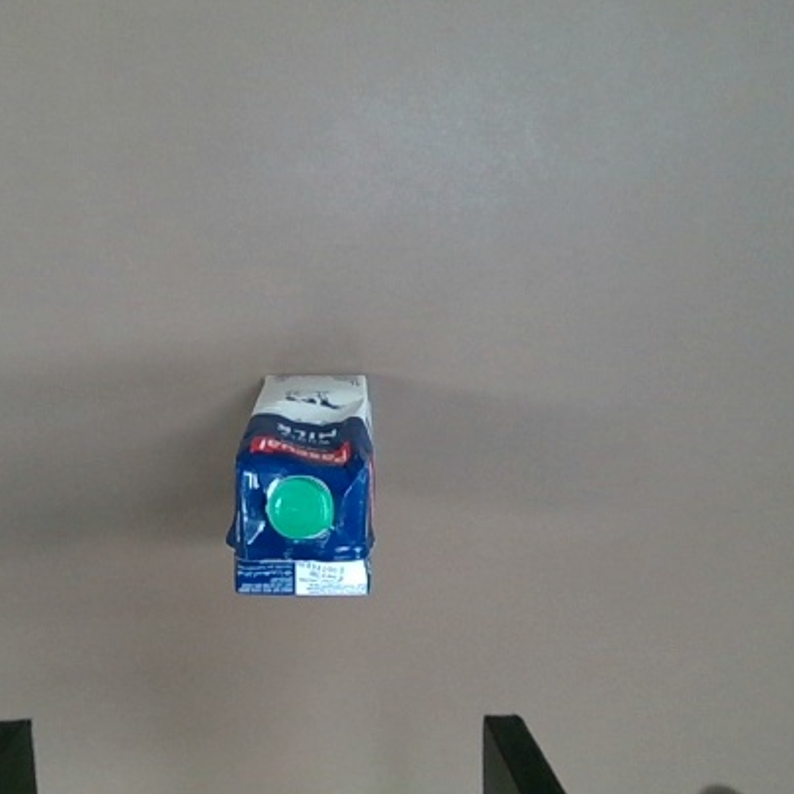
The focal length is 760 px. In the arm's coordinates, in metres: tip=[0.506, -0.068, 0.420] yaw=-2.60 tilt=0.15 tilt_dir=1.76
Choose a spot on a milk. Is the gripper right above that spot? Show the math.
Milk: at (301, 490)
Where the gripper would land: (312, 419)
Gap right in the picture ≈ -0.002 m
Gap up in the picture ≈ -0.017 m
Picture right, in the arm's axes = (cos(yaw), sin(yaw)) = (cos(-2.60), sin(-2.60)) = (-0.857, -0.516)
Picture up, in the arm's axes = (-sin(yaw), cos(yaw)) = (0.516, -0.857)
Move = gap right × picture right + gap up × picture up = -0.002 × (-0.857, -0.516) + (-0.017) × (0.516, -0.857) = (-0.007, 0.016) m
Target = tip + move = (0.506, -0.068) + (-0.007, 0.016) = (0.499, -0.052) m
Length of the move = √((-0.007)² + 0.016²) = 0.017 m
Lined up (within 0.02 m)? 0.017 < 0.02, so yes
